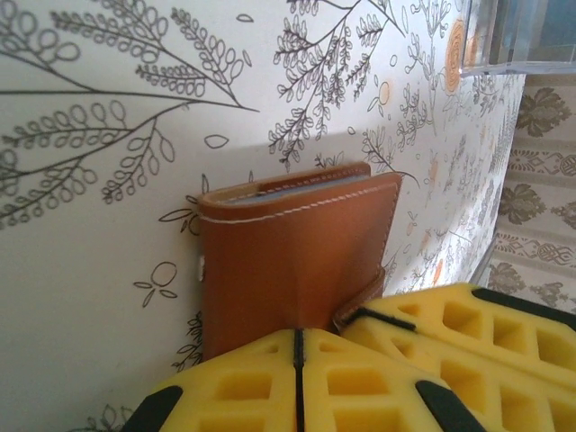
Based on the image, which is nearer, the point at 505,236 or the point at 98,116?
the point at 98,116

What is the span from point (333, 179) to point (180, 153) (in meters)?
0.053

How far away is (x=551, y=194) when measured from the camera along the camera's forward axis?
0.525m

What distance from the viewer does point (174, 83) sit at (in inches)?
2.61

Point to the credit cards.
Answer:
(298, 189)

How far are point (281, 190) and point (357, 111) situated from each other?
0.171 feet

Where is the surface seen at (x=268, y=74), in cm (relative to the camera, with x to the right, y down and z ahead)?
(-0.5, -3.5, 8.6)

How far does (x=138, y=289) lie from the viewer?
7.0 centimetres

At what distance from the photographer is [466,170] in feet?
0.955

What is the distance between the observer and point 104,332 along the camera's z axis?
6.6 centimetres

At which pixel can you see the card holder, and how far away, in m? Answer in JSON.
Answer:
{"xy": [288, 261], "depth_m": 0.083}

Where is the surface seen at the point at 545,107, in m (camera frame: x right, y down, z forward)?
(0.363, -0.155, 0.495)

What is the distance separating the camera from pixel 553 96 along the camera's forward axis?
0.485 metres

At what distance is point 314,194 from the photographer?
8.3cm

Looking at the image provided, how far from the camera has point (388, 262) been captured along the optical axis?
184 mm

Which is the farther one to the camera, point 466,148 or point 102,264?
point 466,148

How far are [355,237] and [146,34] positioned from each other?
70mm

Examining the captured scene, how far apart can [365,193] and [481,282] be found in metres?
0.511

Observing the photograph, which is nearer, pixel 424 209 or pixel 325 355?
pixel 325 355
